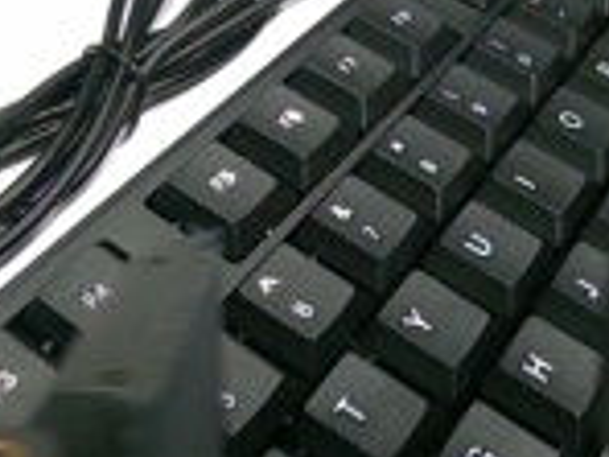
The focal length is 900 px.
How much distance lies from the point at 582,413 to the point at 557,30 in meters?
0.089

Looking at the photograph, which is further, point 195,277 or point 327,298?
point 327,298

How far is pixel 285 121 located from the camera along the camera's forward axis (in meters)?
0.158

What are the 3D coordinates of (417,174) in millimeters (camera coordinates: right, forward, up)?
(20, 155, 9)

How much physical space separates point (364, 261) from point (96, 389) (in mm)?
77

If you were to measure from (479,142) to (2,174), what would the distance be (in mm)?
90

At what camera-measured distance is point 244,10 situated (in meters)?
0.198

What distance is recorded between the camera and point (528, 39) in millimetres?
181

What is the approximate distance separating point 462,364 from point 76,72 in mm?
97

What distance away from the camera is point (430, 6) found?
0.619 ft

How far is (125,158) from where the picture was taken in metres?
0.179

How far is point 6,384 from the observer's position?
122 mm

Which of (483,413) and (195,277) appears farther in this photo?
(483,413)

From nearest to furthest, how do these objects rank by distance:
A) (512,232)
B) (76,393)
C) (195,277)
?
1. (76,393)
2. (195,277)
3. (512,232)

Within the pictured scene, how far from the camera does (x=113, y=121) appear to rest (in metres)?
0.174

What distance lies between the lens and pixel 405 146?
0.159 metres

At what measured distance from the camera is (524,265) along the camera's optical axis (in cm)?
14.6

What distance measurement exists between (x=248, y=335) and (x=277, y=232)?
0.020 metres

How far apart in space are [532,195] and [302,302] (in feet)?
0.157

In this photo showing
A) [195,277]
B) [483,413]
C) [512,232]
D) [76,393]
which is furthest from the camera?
[512,232]

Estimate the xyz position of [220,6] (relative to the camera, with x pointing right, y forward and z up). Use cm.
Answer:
(-1.8, 19.0, 4.7)

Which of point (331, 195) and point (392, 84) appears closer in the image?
point (331, 195)

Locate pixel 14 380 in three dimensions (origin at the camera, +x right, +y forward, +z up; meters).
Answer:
(-0.039, 0.122, -0.021)
